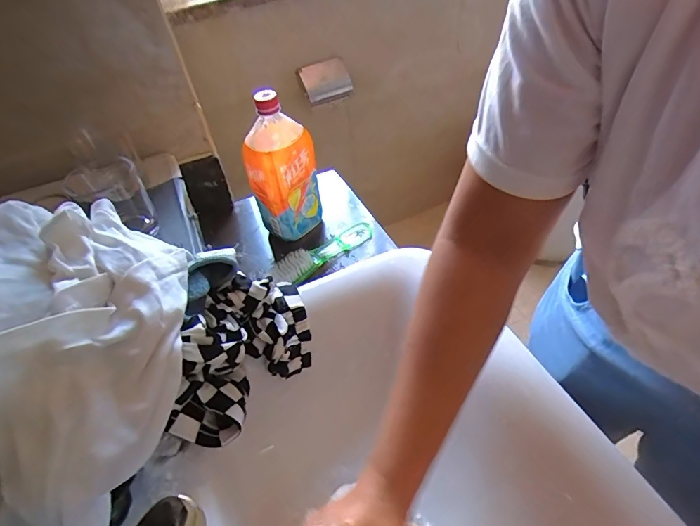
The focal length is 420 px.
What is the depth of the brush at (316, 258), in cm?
64.3
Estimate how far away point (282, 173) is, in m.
0.59
